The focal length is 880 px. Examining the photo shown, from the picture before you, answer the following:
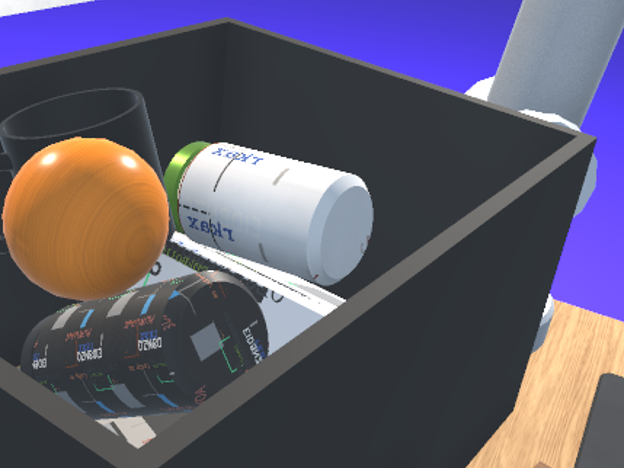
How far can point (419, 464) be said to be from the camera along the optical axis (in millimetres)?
492

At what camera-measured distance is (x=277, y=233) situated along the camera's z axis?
527 millimetres

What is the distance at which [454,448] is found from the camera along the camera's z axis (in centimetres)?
54.6

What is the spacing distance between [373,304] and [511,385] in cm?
30.3

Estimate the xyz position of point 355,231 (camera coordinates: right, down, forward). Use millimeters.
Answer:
(27, -1, 549)

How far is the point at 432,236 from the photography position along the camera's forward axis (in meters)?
0.63

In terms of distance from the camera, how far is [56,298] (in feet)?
2.06

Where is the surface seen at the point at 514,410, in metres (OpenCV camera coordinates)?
(0.150, 0.132, 0.655)

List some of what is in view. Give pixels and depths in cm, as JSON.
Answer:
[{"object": "jar", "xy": [149, 346], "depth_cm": 38.3}]

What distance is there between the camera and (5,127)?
49.2cm

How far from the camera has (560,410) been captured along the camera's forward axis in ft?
2.17

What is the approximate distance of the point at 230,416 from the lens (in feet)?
0.92
